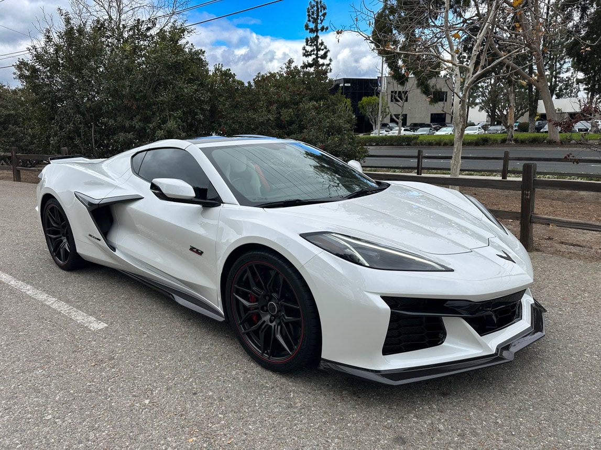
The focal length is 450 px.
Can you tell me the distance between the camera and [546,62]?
90.6 ft

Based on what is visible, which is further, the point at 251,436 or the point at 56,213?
the point at 56,213

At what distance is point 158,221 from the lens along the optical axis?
3.36 metres

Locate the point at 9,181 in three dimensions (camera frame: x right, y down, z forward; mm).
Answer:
(-8950, -1347, 13938)

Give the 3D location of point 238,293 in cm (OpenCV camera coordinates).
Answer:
(-38, 42, 279)

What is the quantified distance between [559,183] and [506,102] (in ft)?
143

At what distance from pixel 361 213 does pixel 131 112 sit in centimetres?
881

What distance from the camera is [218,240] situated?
9.39ft

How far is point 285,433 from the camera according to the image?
2164 mm

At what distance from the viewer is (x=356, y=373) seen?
2.28 m

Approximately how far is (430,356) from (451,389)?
372 mm

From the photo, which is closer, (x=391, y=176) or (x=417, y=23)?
(x=391, y=176)

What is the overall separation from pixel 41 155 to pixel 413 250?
1221 cm

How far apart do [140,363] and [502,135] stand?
122 feet

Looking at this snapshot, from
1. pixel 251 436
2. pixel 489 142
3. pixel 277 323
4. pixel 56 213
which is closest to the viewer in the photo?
pixel 251 436

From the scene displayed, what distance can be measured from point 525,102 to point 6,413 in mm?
51625

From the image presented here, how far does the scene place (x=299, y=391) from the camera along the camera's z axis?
8.25 ft

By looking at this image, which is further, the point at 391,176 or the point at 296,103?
the point at 296,103

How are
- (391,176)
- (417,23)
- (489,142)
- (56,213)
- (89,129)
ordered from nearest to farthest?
(56,213)
(391,176)
(417,23)
(89,129)
(489,142)

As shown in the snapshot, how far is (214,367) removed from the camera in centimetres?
278

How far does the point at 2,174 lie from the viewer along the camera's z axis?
16328 millimetres

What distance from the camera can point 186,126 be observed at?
10.3 metres

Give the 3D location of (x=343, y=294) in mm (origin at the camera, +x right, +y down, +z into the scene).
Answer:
(214, 348, 2254)
